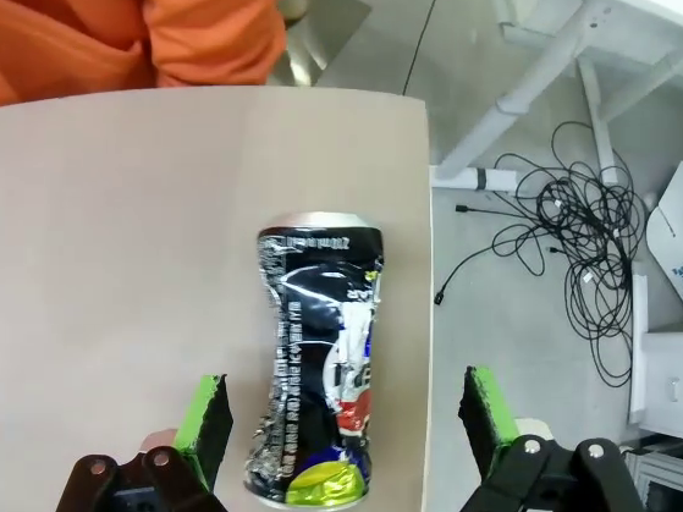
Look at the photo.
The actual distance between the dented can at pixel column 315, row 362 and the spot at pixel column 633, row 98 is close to 1.378 m.
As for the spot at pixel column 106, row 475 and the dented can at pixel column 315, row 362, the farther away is the dented can at pixel column 315, row 362.
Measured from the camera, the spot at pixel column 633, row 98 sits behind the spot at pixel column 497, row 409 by 0.954 m.
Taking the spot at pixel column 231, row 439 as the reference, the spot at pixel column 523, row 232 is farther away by 0.967 m.
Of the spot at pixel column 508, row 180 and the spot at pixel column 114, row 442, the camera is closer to the spot at pixel column 114, row 442.
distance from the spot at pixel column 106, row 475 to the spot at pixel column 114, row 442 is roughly 0.121 m
